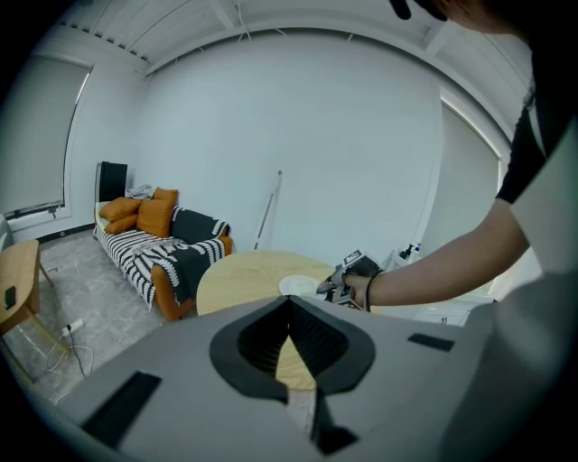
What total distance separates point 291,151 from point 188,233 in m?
1.099

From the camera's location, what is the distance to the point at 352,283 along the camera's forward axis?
278 mm

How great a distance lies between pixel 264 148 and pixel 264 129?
0.506 ft

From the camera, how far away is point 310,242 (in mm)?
998

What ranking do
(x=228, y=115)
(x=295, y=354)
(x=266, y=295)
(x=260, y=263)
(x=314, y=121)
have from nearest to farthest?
(x=295, y=354)
(x=266, y=295)
(x=260, y=263)
(x=314, y=121)
(x=228, y=115)

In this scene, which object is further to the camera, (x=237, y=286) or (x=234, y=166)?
(x=234, y=166)

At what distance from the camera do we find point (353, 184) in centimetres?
85.7

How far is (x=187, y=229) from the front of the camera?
3.481 feet

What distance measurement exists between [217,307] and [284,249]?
0.788m

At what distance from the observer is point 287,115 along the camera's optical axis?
32.40 inches

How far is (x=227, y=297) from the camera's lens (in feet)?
1.007

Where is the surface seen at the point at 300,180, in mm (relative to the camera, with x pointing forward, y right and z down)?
(915, 77, -344)

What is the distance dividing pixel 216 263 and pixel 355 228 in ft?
2.896

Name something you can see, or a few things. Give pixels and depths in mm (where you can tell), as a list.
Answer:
- round wooden table (237, 272): 422 mm
- sofa (154, 245)

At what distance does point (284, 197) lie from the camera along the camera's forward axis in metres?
0.959

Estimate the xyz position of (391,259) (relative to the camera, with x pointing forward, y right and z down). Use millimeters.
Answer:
(888, 780, 224)

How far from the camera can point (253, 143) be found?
90.7cm

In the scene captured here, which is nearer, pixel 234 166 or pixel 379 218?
pixel 379 218
